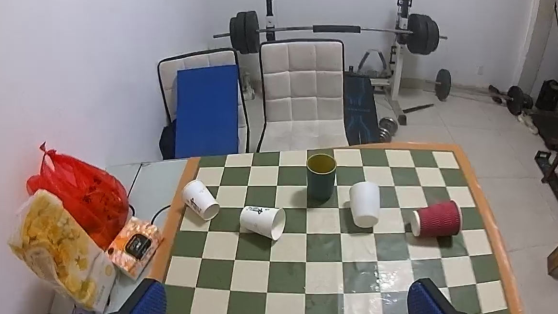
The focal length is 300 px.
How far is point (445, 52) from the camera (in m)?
2.200
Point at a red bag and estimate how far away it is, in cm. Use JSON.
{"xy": [95, 198], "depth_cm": 62.8}
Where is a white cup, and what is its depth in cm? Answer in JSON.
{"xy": [196, 196], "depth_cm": 69.6}
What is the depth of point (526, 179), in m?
1.670
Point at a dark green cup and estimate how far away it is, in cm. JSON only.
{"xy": [322, 165], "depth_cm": 71.1}
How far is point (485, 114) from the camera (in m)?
2.230
